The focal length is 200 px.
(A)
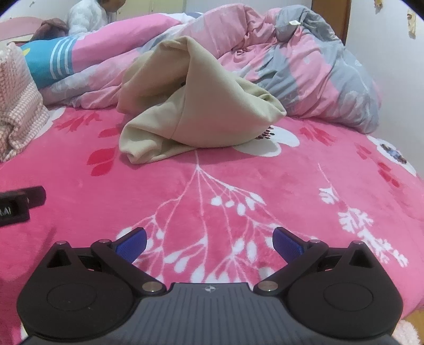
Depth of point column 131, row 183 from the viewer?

9.5 inches

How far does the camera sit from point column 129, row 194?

8.9 inches

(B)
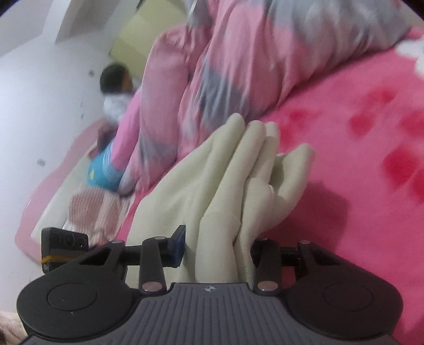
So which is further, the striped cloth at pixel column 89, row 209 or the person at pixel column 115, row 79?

the person

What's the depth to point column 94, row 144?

58.8 inches

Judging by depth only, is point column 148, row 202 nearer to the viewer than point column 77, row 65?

yes

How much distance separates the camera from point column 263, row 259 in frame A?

6.8 inches

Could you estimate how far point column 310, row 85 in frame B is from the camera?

12.8 inches

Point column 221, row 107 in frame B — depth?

15.9 inches

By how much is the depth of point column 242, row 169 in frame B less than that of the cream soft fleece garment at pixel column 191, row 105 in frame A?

5.6 inches

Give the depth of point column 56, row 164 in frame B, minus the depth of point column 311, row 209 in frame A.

40.7 inches

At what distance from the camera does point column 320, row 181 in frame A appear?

11.1 inches

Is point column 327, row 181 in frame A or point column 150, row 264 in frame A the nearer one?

point column 150, row 264 in frame A

